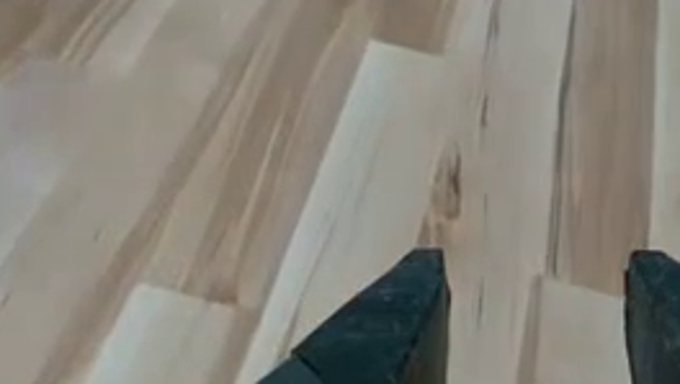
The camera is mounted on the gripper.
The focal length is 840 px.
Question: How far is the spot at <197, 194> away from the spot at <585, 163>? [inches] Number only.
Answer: 6.2

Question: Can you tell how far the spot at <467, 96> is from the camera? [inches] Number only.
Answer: 14.2

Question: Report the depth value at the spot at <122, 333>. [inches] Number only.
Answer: 11.3

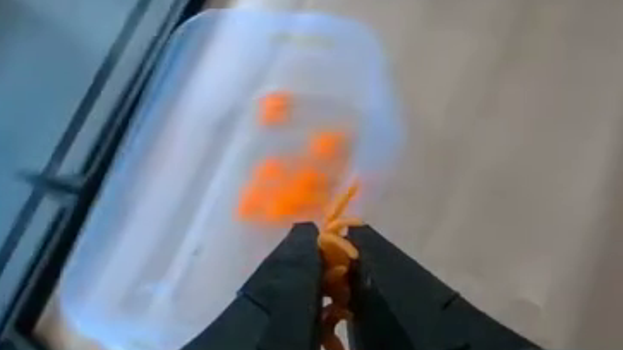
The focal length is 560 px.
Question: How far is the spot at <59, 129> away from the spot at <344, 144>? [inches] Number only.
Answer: 73.1

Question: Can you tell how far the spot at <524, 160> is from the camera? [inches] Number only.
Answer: 11.9

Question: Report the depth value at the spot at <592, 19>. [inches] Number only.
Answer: 12.3

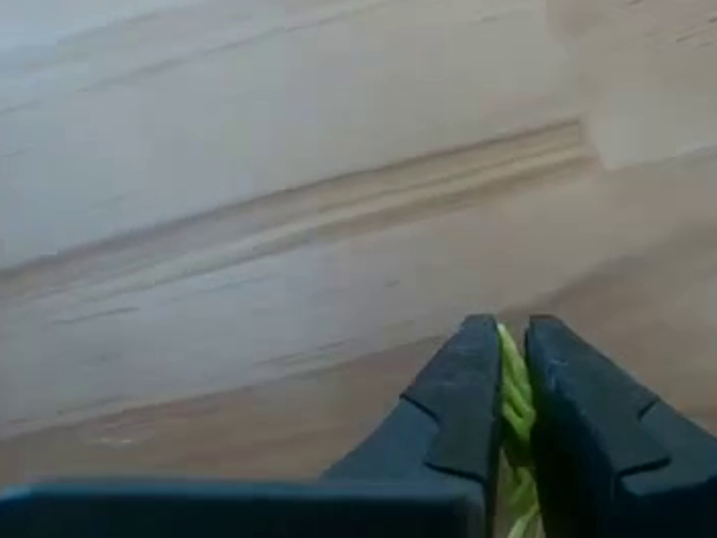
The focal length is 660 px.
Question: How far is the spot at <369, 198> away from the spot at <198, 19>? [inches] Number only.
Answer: 1.9

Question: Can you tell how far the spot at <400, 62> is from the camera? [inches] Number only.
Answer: 4.8

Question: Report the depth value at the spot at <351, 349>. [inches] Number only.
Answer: 4.8

